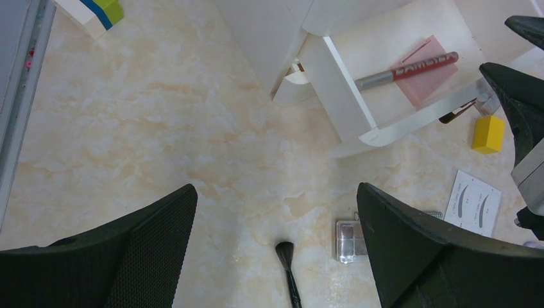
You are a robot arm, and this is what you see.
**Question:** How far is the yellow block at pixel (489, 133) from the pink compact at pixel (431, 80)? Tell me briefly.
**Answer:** About 17.4 centimetres.

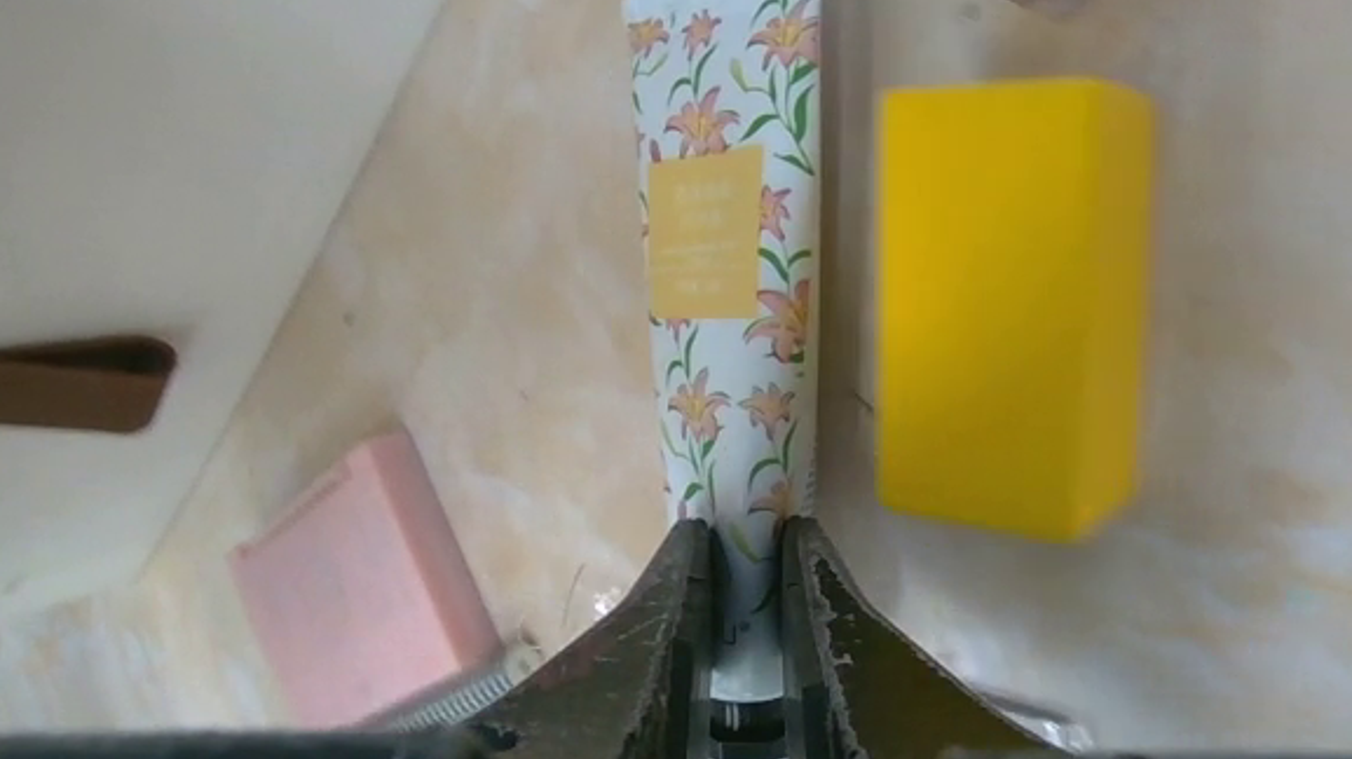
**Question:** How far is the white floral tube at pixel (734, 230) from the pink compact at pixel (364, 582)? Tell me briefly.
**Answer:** About 13.1 centimetres.

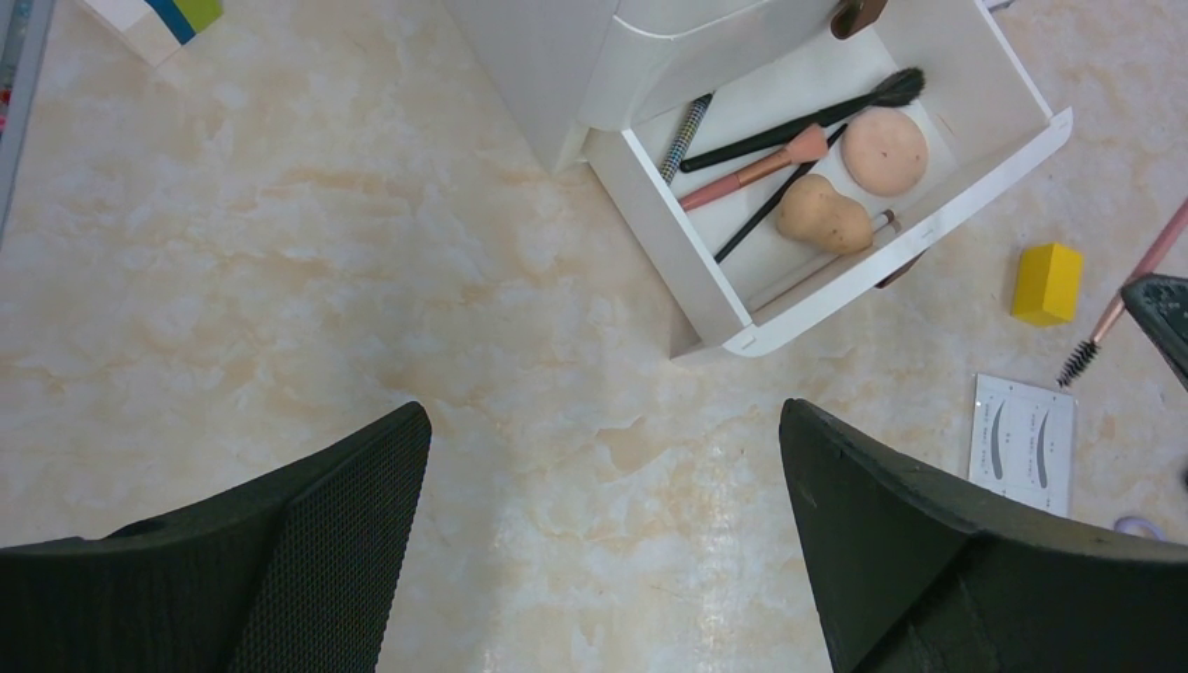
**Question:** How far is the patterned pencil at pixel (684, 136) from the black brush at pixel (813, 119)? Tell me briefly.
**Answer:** About 8.6 centimetres.

